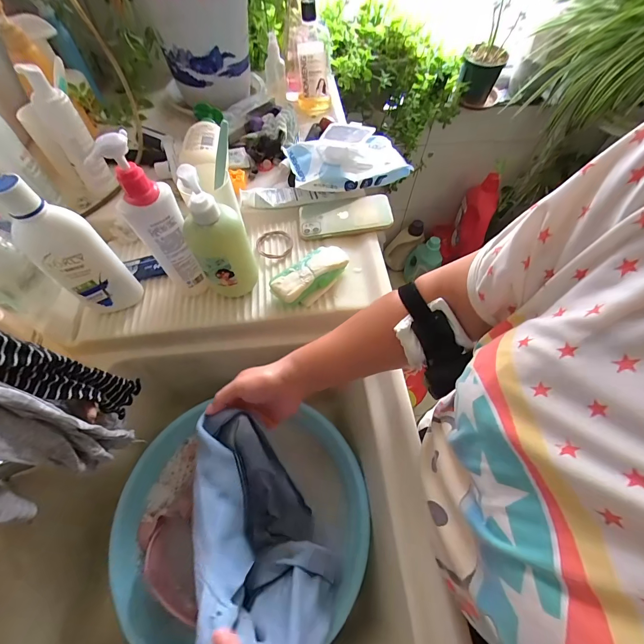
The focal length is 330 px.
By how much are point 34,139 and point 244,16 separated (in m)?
0.441

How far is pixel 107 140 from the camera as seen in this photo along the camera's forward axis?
11.79 inches

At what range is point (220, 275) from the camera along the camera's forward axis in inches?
16.51

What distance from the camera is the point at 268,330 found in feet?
1.555

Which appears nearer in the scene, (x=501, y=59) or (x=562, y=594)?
(x=562, y=594)

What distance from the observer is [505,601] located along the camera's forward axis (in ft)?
0.640

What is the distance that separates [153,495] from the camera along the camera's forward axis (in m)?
0.489

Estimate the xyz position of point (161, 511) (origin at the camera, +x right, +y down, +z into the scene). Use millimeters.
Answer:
(-235, 277, 479)

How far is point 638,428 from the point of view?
163 millimetres

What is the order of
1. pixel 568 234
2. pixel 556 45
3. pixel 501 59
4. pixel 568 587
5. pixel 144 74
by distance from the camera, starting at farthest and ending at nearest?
1. pixel 501 59
2. pixel 556 45
3. pixel 144 74
4. pixel 568 234
5. pixel 568 587

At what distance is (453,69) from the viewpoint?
1.071m

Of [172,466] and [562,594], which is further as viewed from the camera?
[172,466]

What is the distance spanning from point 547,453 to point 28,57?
808 millimetres

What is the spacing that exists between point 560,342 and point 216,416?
342 mm

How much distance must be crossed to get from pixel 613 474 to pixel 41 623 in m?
0.622

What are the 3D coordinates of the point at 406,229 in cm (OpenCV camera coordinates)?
(41.1, -44.6, 158.6)

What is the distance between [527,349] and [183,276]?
401 mm

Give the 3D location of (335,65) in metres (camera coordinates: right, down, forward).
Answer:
(0.034, -0.654, 0.837)

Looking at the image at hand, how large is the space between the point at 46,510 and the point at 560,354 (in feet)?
2.090

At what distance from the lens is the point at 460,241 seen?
1574 mm

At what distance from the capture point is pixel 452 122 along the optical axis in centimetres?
118.8

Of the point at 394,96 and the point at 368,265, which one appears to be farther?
the point at 394,96

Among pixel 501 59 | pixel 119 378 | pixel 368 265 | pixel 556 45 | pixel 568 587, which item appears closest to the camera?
pixel 568 587
